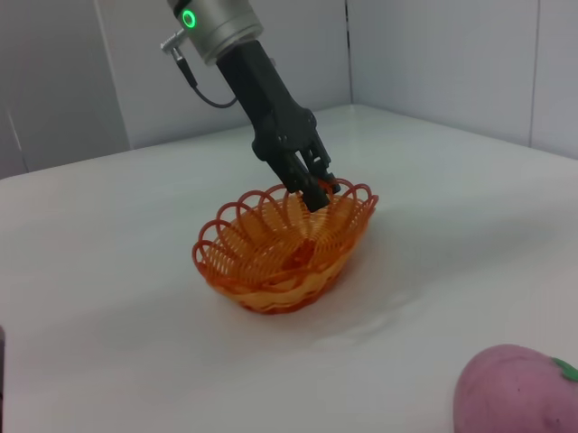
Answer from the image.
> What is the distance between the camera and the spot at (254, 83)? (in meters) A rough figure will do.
Roughly 0.40 m from the viewpoint.
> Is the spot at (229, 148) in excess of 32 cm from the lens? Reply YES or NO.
YES
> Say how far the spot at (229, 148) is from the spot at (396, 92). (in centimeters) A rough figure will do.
Looks like 28 cm.
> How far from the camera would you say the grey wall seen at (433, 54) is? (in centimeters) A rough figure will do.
About 76 cm.
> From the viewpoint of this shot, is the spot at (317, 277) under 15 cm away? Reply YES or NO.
NO
